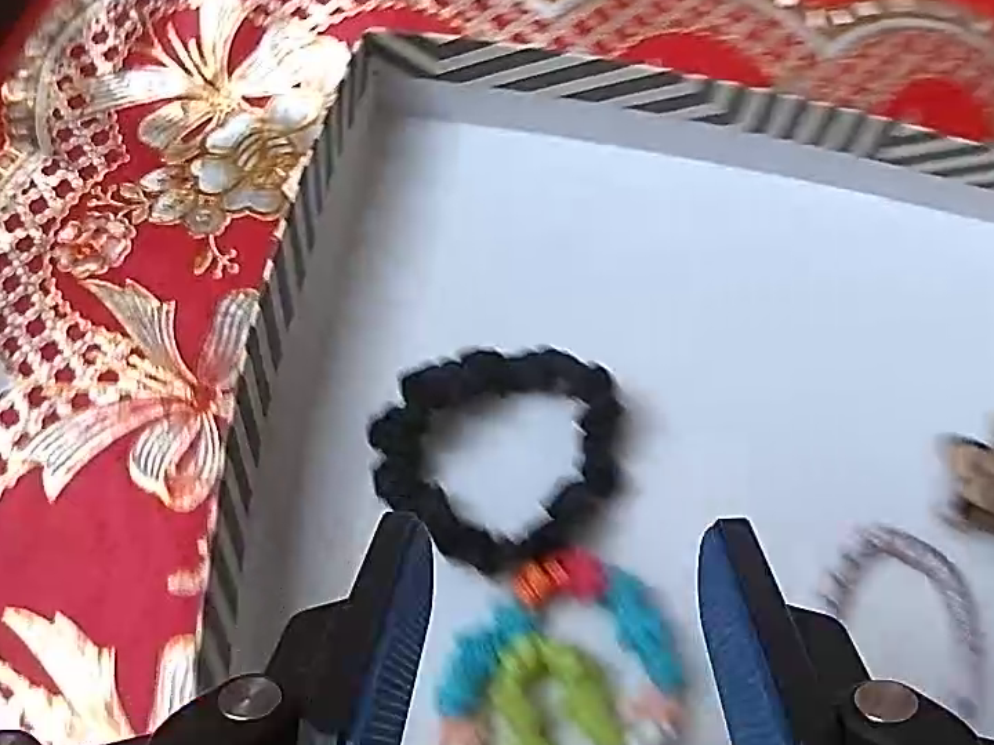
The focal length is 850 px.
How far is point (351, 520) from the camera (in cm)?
20.6
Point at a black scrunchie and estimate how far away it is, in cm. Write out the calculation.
Position in the image: (483, 375)
Edges: (378, 462), (617, 462)
Apparent size = 617 - 378 = 239 px
True size: about 6.1 cm
Depth = focal length * true size / apparent size = 850 * 6.1 / 239 = 21.7 cm
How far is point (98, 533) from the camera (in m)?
0.194
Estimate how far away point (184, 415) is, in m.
0.216
